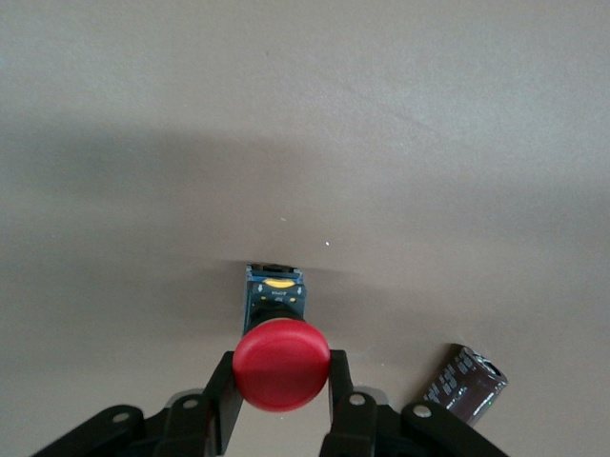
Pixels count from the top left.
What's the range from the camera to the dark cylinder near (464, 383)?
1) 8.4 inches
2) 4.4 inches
1)
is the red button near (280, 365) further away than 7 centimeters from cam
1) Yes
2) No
1)
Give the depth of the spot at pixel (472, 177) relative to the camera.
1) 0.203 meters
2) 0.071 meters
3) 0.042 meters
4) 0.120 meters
1)
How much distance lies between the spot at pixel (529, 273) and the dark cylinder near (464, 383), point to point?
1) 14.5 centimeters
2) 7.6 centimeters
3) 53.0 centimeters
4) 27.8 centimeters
2)
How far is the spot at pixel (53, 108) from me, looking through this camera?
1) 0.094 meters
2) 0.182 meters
2)
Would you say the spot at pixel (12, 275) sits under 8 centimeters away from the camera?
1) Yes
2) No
2)
